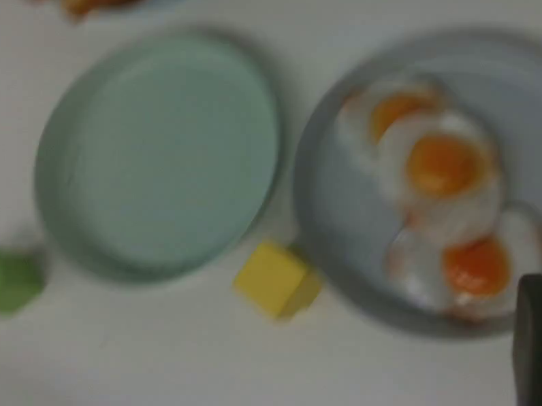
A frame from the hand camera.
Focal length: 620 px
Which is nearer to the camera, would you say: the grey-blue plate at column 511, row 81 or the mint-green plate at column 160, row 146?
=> grey-blue plate
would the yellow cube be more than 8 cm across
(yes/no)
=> No
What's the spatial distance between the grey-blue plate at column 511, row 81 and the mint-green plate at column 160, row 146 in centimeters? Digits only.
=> 24.3
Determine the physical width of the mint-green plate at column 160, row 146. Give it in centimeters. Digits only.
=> 18.0
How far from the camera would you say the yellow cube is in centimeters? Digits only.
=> 34.9
